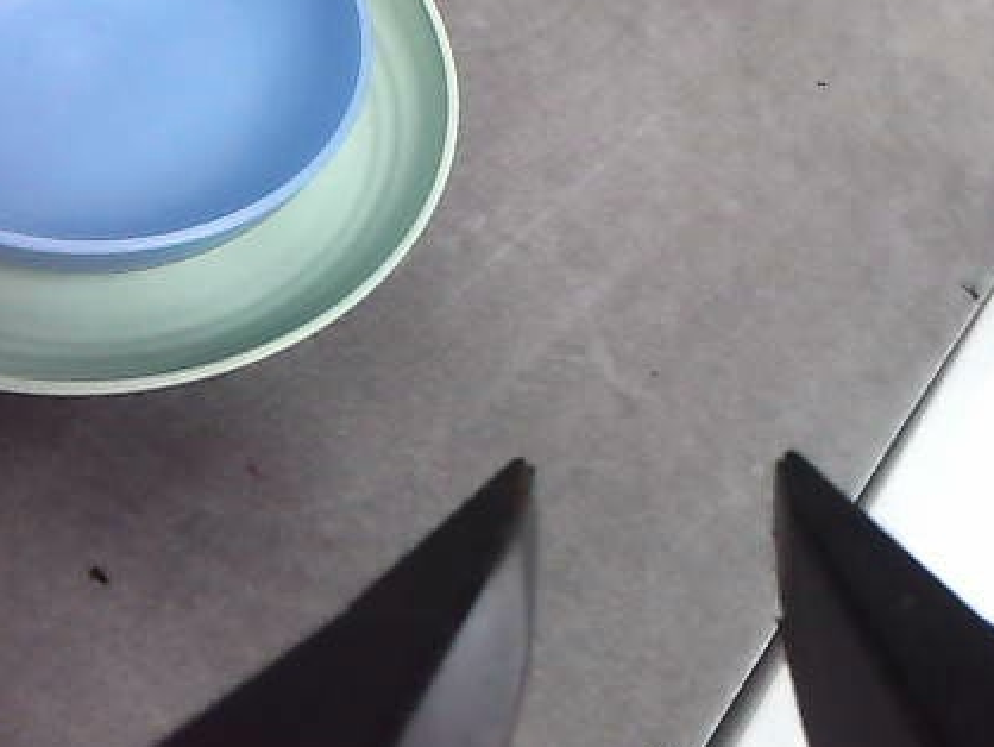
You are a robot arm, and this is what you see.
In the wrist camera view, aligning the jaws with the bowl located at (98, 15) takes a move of 6 in left and 1 in up.
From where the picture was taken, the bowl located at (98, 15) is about 12 in away.
